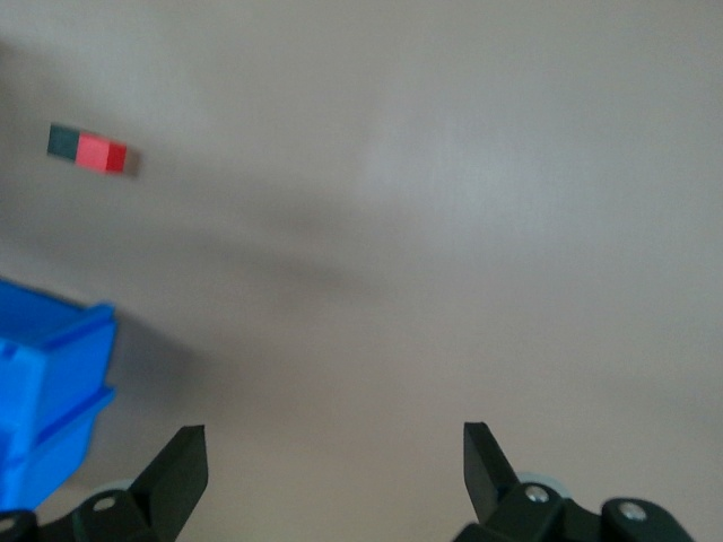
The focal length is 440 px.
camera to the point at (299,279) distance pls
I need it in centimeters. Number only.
53.6

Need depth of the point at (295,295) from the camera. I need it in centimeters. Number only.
54.0

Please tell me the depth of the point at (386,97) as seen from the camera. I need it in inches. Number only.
19.2

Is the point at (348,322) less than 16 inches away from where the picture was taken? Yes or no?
no

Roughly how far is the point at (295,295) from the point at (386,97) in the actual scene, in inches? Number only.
10.0

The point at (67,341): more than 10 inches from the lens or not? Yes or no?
yes

